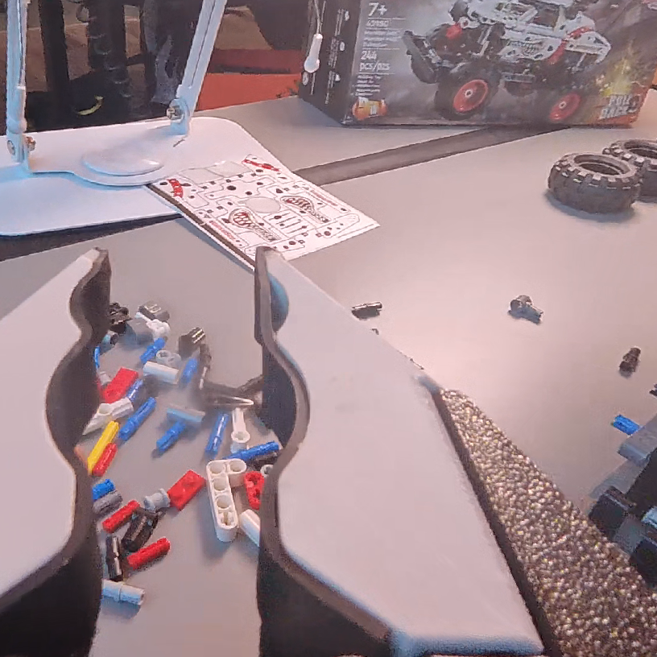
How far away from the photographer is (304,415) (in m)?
0.095

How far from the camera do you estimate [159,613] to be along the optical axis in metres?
0.202

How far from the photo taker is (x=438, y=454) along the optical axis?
9.0 cm

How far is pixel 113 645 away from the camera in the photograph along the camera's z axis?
7.48 inches

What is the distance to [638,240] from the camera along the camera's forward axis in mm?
465

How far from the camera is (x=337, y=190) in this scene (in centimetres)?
47.6
